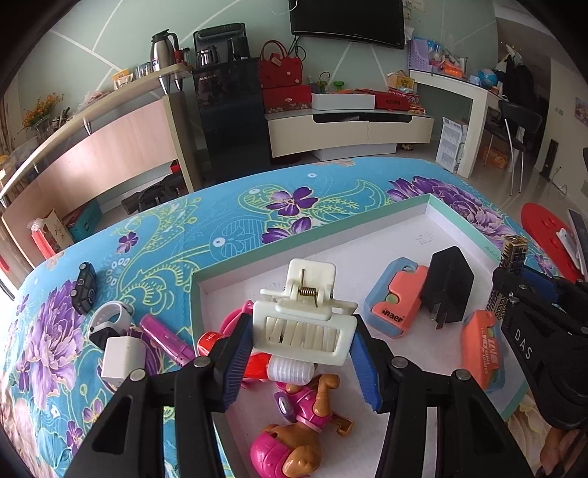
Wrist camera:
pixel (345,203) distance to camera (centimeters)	28.5
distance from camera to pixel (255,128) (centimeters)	101.8
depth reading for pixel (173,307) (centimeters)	19.8
